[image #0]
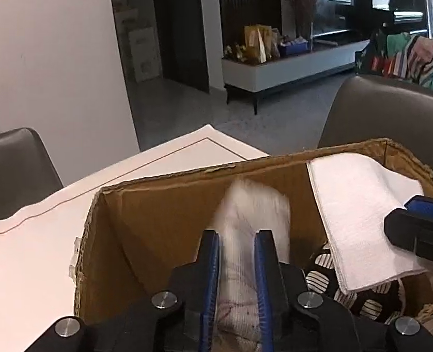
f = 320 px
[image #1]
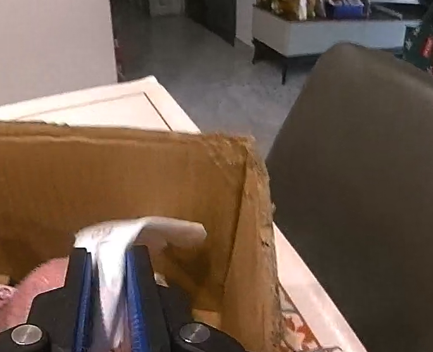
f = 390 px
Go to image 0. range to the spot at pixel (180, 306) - 7.6 cm.
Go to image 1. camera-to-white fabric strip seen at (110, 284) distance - 10.8 cm.
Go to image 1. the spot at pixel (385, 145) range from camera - 34.1 cm.
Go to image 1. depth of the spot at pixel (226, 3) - 274.2 cm.
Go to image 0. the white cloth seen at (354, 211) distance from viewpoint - 14.6 cm.
